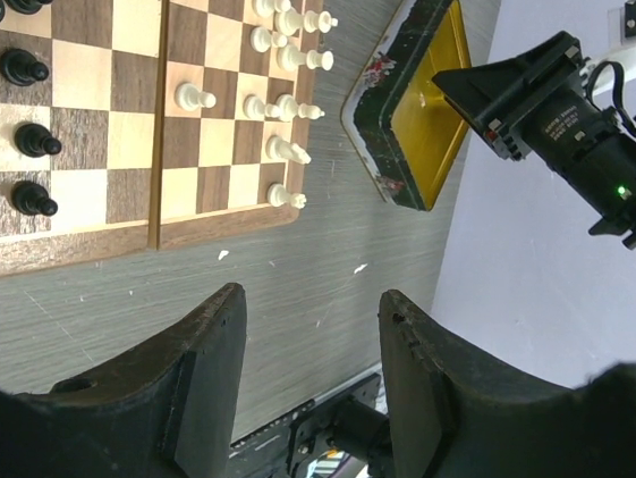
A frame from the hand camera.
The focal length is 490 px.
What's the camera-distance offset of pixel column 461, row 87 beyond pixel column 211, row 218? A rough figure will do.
roughly 12 centimetres
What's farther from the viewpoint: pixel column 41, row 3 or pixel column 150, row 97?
pixel column 150, row 97
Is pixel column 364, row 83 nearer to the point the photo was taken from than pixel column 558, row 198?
yes
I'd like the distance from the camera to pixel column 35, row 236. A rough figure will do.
roughly 24 centimetres
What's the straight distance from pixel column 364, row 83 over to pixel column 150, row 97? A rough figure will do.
roughly 25 centimetres
